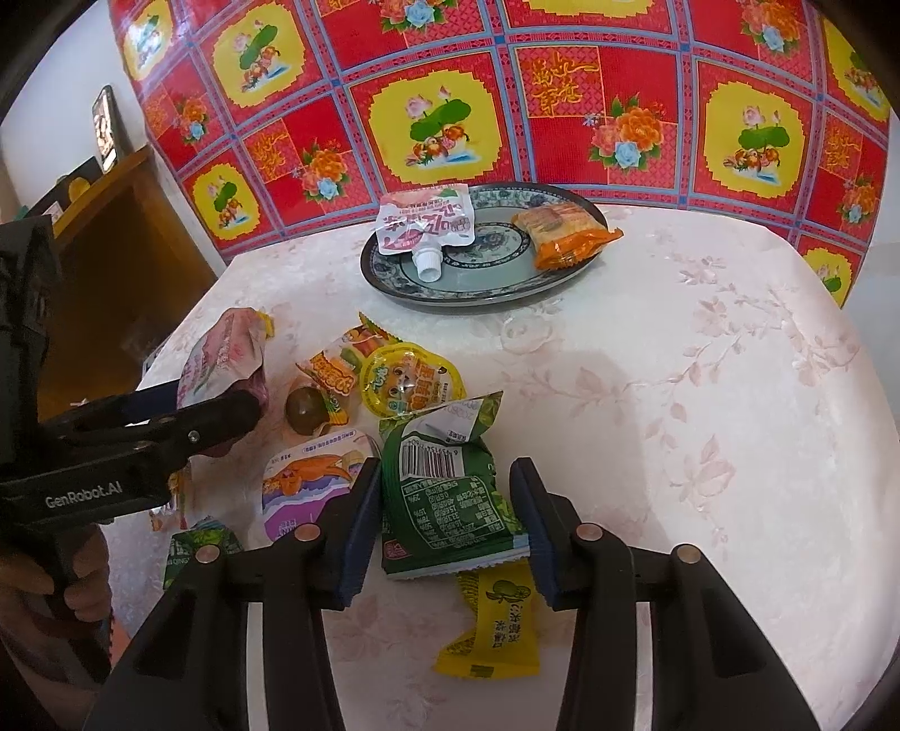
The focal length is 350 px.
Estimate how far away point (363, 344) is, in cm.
16.8
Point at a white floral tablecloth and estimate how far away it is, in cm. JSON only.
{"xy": [703, 394], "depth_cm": 12.7}
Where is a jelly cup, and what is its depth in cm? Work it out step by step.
Location: (410, 380)
Opposite edges: (361, 387), (453, 366)
Size in pixels = √((453 − 361)² + (387 − 366)²) = 94 px
Real size ≈ 4.3 cm
Distance from the camera = focal length × real size / size in pixels = 350 × 4.3 / 94 = 16.0 cm
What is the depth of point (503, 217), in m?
0.258
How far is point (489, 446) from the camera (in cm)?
14.3
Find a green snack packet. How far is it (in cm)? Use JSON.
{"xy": [450, 495], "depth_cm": 10.1}
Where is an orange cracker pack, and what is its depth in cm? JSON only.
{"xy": [562, 231], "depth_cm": 16.7}
